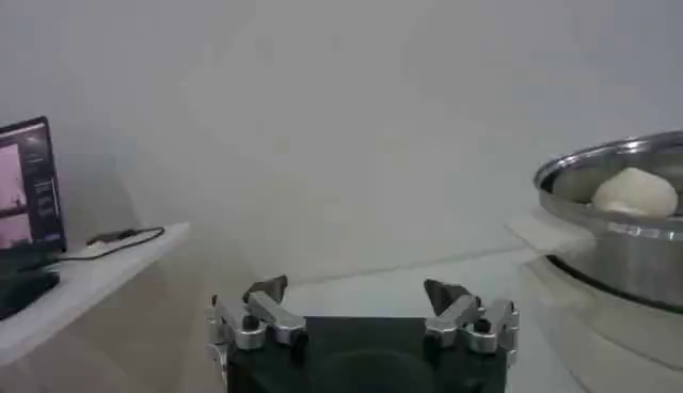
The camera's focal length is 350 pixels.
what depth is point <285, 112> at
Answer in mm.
679 mm.
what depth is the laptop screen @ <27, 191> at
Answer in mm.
656 mm.
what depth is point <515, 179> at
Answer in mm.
646 mm.
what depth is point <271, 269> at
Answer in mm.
782 mm.
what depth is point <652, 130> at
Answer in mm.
583 mm.
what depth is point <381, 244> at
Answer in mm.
724 mm.
